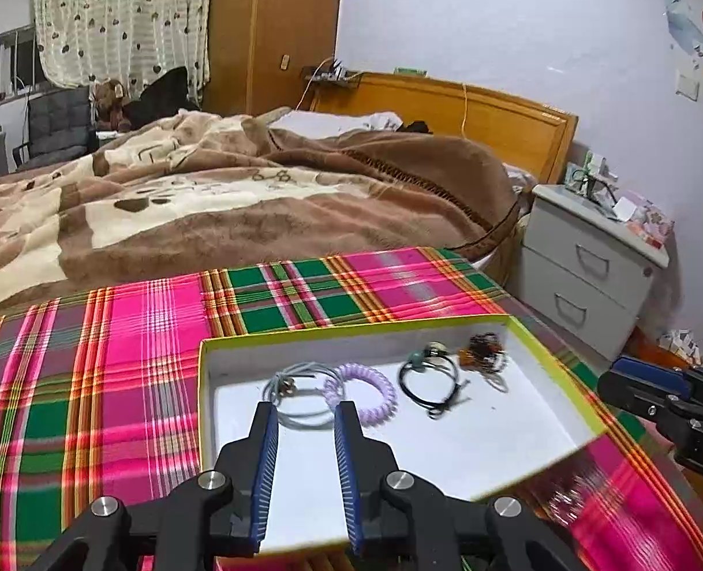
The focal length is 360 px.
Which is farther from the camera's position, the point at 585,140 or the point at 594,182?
the point at 585,140

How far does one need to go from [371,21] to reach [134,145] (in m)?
1.426

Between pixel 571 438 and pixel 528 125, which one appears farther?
pixel 528 125

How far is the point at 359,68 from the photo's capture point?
5.733 ft

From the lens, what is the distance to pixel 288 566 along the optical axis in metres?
0.139

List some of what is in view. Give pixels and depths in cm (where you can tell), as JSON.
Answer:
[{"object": "purple coil tie", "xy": [363, 387]}, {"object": "green bead", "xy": [417, 361], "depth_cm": 28.4}, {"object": "plaid cloth", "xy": [94, 378], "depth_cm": 21.7}, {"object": "brown blanket", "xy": [197, 204], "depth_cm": 66.6}, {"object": "grey hair tie", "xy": [292, 387]}]

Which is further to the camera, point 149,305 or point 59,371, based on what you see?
point 149,305

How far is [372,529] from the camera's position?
64mm

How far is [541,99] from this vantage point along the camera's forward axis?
1.100 meters

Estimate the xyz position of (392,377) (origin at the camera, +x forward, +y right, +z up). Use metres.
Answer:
(0.272, 0.033, -0.072)

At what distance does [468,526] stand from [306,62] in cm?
222.3

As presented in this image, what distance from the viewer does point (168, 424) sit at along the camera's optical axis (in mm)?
201

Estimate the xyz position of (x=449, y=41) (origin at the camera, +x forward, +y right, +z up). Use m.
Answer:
(1.302, 0.478, 1.121)

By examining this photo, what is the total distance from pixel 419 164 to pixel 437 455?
858mm

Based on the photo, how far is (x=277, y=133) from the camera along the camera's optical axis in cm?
139.5

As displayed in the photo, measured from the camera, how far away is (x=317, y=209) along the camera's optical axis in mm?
727

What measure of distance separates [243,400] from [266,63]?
1.986 meters

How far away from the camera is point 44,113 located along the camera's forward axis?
1.403 m
